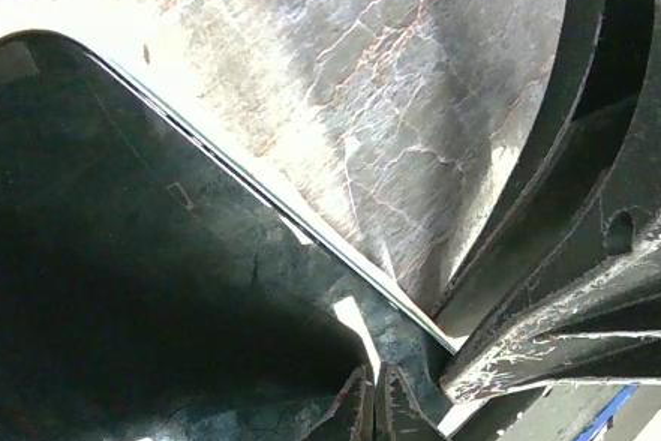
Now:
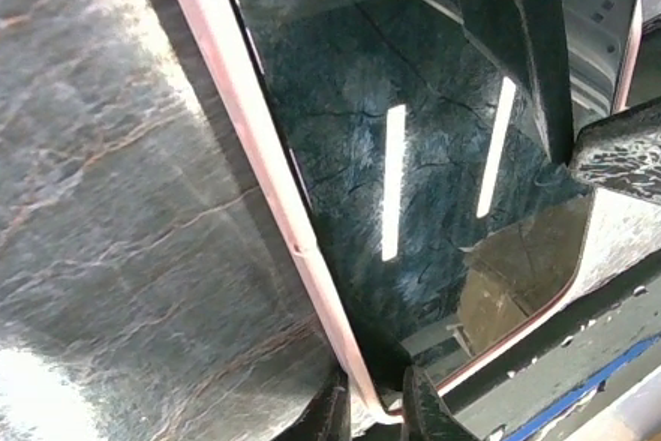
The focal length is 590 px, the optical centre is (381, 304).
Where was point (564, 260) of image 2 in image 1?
hidden
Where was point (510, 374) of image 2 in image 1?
[499, 432]
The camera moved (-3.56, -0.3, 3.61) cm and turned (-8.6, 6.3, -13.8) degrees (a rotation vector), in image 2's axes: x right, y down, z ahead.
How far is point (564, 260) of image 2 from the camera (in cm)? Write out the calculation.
Same point in image 1: hidden, so can't triangulate
Depth by eye ≈ 17.3 cm
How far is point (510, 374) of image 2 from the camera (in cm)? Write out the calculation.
Same point in image 1: (499, 432)
Lens distortion: small
With the camera's turn undone = (499, 432) rotated by (8.6, -6.3, 13.8) degrees = (409, 357)
Disparity in x = 409 - 510 = -101 px
Pixels from centre = 409 - 381 = 28 px
Depth = (focal length * move right - pixels from centre * move ahead) / disparity = (590 * (-3.56) - 28 * 3.61) / (-101) = (-2100.4 - 101.08) / (-101) = -2201.48 / (-101) = 21.8 cm
